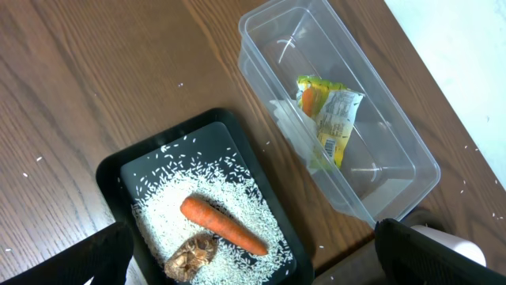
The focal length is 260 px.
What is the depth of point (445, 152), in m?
0.47
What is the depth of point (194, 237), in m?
0.34
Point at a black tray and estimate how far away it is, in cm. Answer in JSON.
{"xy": [118, 192], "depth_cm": 33.7}
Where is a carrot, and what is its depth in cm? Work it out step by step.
Location: (198, 210)
Opposite edges: (183, 203), (265, 247)
Apparent size = sqrt((265 - 183)^2 + (247 - 203)^2) = 93 px
Real size ≈ 12.9 cm
Distance from the camera = focal length * real size / apparent size = 260 * 12.9 / 93 = 36.1 cm
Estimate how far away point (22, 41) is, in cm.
34.7
